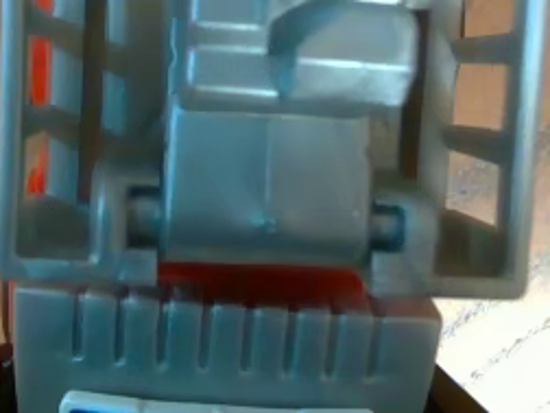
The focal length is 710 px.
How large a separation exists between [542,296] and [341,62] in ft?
0.45

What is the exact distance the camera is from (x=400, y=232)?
77 millimetres

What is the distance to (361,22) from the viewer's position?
6.9 centimetres

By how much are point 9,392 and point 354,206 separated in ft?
0.15

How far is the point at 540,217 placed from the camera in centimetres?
18.1

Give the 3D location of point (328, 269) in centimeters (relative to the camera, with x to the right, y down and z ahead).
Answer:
(0.6, 0.7, 7.8)

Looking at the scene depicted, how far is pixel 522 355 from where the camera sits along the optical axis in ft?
0.62

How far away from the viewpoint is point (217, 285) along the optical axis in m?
0.07

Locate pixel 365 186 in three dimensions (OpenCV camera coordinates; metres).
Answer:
(0.009, -0.002, 0.073)

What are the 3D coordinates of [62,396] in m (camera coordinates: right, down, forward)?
(-0.023, 0.020, 0.076)

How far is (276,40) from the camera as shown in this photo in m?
0.07

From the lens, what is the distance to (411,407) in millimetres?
79

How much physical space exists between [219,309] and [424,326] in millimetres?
21

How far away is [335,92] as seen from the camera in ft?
0.23

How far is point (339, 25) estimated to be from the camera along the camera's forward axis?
0.07m
